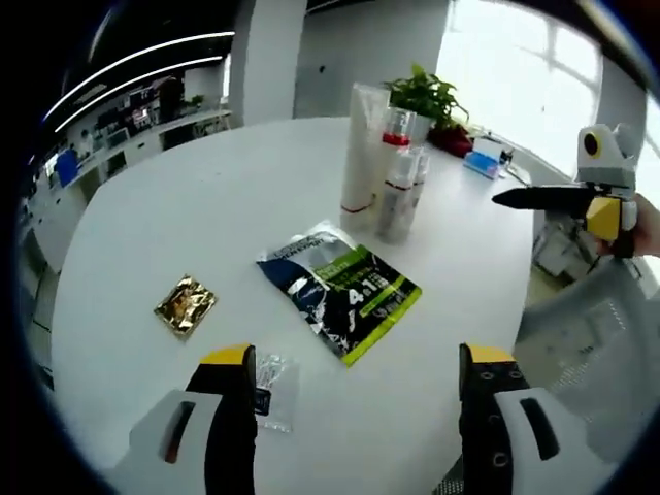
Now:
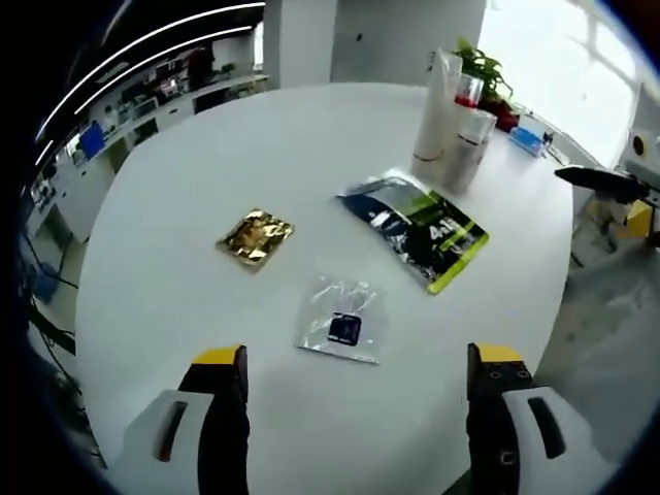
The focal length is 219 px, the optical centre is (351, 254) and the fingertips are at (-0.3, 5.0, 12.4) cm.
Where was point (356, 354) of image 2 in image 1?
[267, 423]
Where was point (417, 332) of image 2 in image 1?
[327, 405]
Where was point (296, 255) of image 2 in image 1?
[219, 325]
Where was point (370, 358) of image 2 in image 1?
[281, 427]
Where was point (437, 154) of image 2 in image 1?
[367, 201]
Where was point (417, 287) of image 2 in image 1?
[330, 358]
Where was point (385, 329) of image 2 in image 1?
[294, 402]
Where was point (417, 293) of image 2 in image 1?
[330, 365]
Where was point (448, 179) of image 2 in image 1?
[381, 228]
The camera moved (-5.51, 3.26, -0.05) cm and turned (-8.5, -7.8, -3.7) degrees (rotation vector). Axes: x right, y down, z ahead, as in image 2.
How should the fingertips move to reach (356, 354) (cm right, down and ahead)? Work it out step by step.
In image 1: (267, 423)
Lens distortion: too large to triangulate
Depth by eye ≈ 14.2 cm
Right of the camera ≈ 0.3 cm
Down from the camera ≈ 7.0 cm
From the fingertips = (right, down, depth) - fingertips = (0.3, 7.0, 14.2) - (-0.3, 5.0, 12.4) = (0.6, 2.0, 1.8) cm
Is that point where the fingertips would close? no
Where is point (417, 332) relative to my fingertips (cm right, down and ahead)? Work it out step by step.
In image 1: (327, 405)
Lens distortion: too large to triangulate
Depth by eye ≈ 15.4 cm
Right of the camera ≈ 5.0 cm
Down from the camera ≈ 6.0 cm
From the fingertips = (right, down, depth) - fingertips = (5.0, 6.0, 15.4) - (-0.3, 5.0, 12.4) = (5.3, 1.0, 3.0) cm
Is that point where the fingertips would close? no
